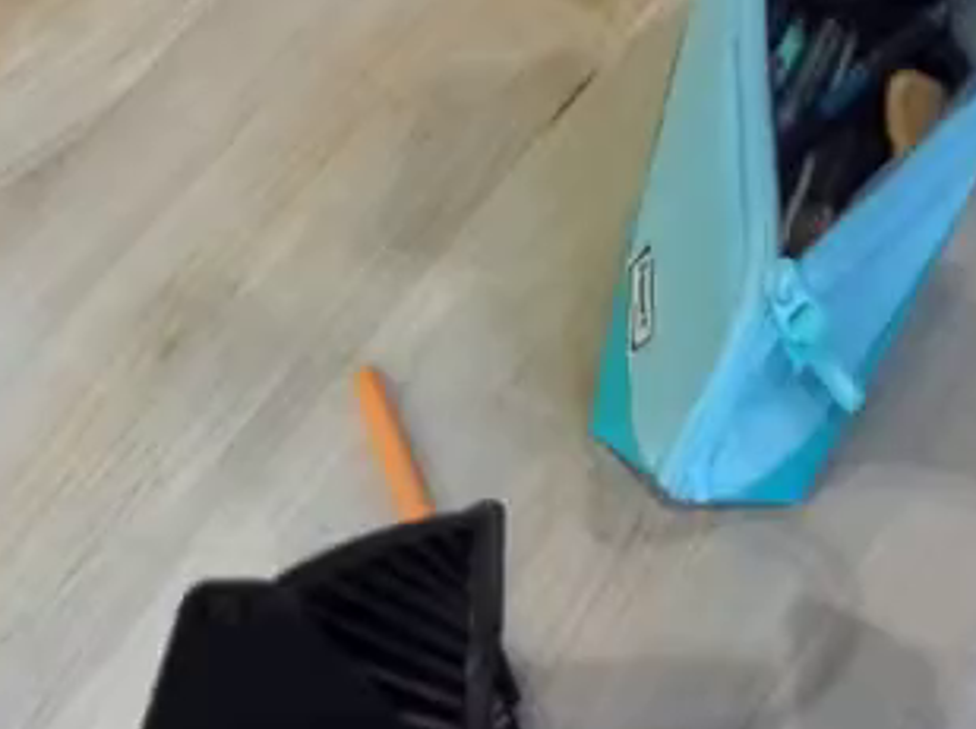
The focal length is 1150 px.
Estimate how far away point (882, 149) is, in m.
0.40
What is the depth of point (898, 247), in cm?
36.3
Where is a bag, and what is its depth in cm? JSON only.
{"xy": [753, 329], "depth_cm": 31.8}
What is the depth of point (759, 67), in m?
0.33
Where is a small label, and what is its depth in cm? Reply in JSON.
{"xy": [642, 263], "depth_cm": 37.4}
